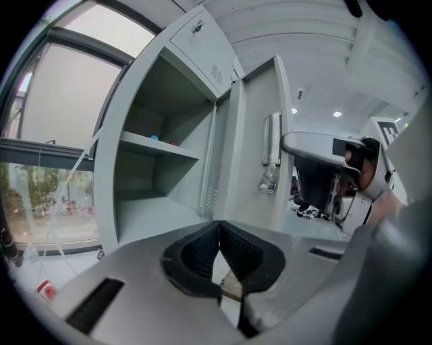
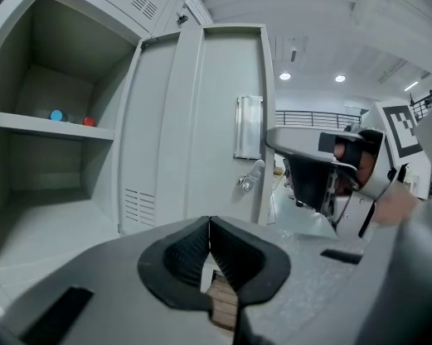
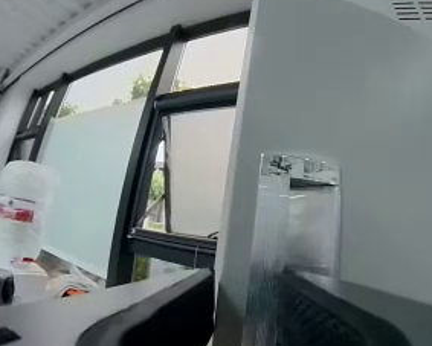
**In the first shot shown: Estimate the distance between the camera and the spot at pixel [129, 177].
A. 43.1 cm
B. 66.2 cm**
A

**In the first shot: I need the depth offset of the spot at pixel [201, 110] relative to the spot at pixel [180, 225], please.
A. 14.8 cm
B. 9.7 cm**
A

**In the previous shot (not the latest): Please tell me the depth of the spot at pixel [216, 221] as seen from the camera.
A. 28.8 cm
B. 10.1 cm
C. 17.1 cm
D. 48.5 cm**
B

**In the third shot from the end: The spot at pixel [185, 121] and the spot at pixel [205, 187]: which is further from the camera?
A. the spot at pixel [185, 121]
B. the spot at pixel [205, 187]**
A

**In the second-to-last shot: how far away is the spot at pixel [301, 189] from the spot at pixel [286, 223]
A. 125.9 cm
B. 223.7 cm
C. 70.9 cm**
B

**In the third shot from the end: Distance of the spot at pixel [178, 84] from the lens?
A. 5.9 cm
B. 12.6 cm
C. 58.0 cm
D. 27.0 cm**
D

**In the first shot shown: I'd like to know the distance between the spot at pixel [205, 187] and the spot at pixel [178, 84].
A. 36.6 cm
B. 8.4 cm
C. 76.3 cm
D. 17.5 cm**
A

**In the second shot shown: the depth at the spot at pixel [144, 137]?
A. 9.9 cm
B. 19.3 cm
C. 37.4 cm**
B

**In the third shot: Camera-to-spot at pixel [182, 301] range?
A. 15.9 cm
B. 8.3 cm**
B

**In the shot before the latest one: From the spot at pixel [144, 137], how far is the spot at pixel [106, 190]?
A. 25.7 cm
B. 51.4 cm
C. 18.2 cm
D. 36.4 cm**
C

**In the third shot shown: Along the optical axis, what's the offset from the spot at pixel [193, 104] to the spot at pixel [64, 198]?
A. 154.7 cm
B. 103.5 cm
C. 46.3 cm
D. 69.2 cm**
C

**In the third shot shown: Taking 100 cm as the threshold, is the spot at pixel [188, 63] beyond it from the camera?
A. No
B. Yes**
B

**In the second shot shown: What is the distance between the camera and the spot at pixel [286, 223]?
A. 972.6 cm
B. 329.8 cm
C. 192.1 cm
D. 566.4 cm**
C

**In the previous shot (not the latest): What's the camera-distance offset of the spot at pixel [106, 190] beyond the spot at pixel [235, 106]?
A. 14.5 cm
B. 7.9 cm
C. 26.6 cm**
B

